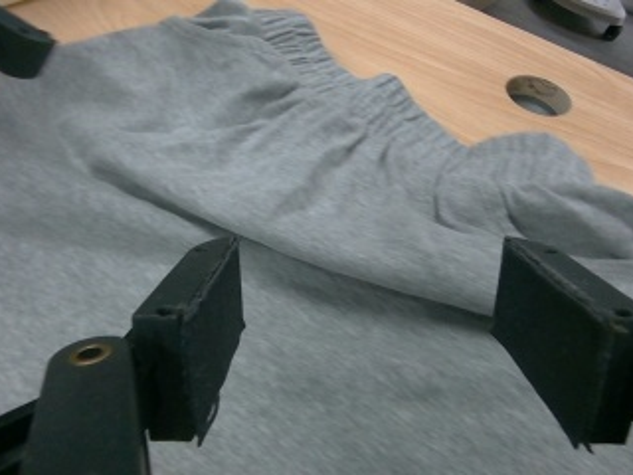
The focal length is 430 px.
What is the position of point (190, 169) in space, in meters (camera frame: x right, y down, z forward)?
(-0.064, -0.035, 0.223)

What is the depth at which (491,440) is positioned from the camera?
165 millimetres

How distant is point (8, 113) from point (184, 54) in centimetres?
10.6

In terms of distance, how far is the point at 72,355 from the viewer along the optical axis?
0.215 ft

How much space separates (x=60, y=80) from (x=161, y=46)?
0.06 meters

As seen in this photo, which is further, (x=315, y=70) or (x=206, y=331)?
(x=315, y=70)

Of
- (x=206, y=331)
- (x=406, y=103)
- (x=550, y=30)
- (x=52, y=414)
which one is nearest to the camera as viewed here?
(x=52, y=414)

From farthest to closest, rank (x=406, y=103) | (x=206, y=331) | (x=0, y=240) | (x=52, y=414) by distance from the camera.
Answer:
1. (x=406, y=103)
2. (x=0, y=240)
3. (x=206, y=331)
4. (x=52, y=414)

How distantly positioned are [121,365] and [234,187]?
0.15 meters

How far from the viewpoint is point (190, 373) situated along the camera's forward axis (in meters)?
0.07

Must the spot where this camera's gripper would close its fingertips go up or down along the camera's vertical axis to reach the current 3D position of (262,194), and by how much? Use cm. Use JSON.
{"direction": "up", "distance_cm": 2.6}

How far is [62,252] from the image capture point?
211 millimetres

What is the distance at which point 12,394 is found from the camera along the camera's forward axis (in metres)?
0.17

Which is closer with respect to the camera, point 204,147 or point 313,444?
point 313,444

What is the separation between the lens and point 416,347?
18.7 cm

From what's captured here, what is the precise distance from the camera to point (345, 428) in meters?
0.16

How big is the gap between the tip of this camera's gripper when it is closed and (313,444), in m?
0.08

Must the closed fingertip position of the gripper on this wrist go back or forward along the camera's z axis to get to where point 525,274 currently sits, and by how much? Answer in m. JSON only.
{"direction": "back", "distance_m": 0.027}

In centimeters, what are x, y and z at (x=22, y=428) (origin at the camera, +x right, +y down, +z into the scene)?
(-4.3, 2.8, 6.4)

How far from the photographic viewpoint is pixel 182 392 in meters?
0.07

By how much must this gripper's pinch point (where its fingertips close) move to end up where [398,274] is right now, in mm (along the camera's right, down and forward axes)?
(23, 9, 72)

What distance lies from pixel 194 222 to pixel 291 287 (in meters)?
0.06

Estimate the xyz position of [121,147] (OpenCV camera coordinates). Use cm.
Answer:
(-10.2, -4.7, 22.9)

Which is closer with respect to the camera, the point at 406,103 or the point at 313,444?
the point at 313,444

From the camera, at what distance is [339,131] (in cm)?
23.9

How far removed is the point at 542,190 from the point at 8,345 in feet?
0.80

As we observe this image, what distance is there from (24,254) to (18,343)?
0.05 m
